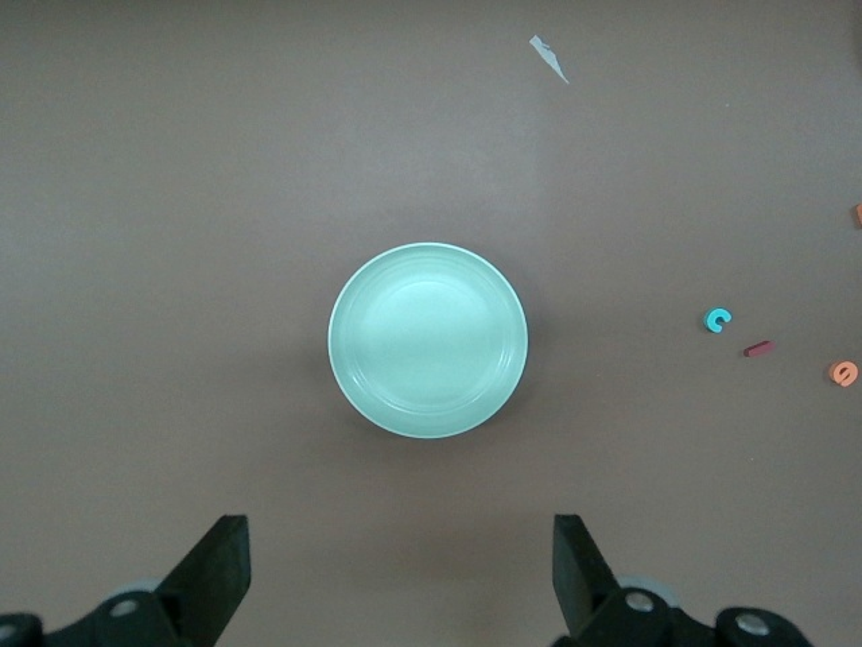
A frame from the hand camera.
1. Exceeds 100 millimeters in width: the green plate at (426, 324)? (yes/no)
Yes
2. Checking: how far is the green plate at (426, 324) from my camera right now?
0.54 meters
